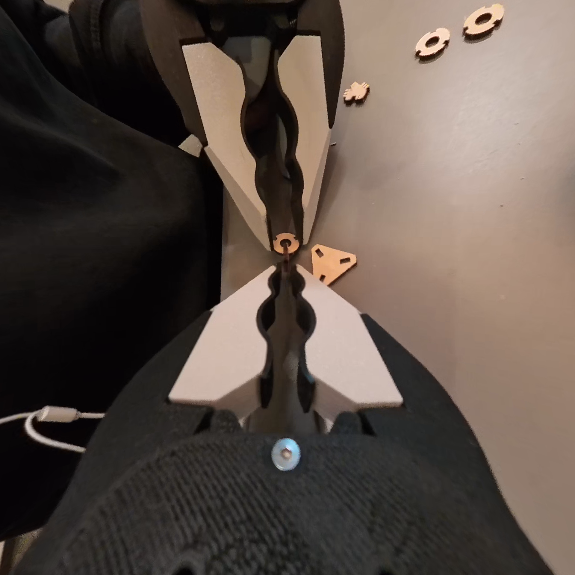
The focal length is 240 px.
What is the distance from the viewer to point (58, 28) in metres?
0.210

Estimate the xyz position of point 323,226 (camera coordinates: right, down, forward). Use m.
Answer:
(0.023, -0.039, 0.155)

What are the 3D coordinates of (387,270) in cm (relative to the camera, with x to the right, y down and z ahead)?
(5.4, -0.9, 13.0)

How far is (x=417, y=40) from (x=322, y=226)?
13.1cm

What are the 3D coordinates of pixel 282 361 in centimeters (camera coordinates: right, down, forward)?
(-0.3, 4.5, 14.7)

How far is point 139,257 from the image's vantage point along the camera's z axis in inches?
5.97

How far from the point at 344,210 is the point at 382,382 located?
11.1cm

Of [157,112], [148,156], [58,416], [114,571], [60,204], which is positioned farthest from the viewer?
[157,112]

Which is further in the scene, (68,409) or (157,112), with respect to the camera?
(157,112)

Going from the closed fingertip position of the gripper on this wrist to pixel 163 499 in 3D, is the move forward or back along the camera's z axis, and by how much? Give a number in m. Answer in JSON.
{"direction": "back", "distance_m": 0.109}

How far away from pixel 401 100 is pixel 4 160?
0.227 m

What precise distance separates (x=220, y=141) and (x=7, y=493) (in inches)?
8.02

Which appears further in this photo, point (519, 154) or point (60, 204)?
point (60, 204)

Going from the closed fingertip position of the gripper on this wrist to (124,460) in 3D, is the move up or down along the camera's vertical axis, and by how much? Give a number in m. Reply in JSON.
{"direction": "down", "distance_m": 0.052}

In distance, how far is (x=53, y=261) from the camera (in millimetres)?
125

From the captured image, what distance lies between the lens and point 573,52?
0.366 ft

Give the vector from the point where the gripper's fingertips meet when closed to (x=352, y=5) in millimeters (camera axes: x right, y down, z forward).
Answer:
(50, -204, 34)

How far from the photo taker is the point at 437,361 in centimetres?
11.0

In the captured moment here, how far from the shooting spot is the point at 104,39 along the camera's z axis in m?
0.206

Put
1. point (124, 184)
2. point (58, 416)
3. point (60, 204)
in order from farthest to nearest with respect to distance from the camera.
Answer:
point (124, 184)
point (60, 204)
point (58, 416)

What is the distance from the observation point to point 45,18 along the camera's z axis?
0.211 meters

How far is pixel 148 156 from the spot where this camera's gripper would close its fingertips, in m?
0.150

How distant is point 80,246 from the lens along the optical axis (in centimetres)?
13.5

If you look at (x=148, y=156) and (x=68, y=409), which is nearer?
(x=68, y=409)

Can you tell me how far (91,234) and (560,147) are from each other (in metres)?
0.239

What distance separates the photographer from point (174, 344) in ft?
0.263

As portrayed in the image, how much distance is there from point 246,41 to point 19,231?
0.502ft
